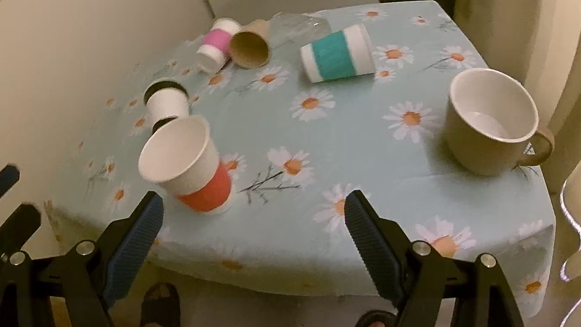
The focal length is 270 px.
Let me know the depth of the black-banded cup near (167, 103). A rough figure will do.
approx. 36 cm
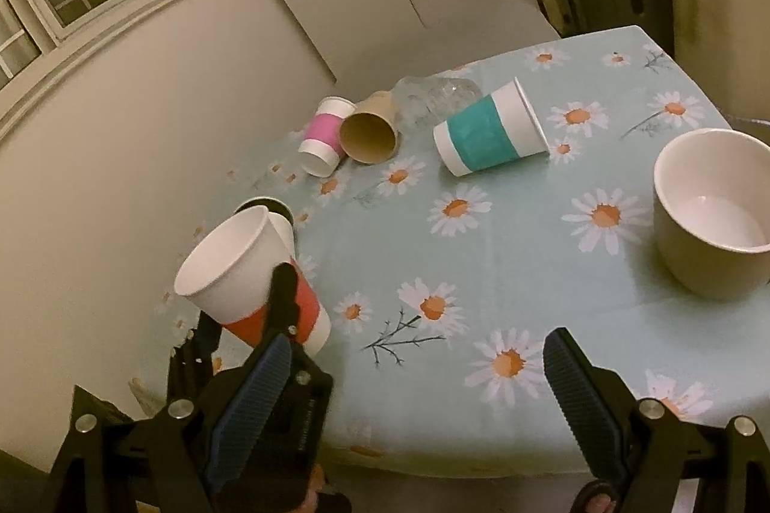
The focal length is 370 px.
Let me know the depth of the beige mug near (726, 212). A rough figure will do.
approx. 19 cm
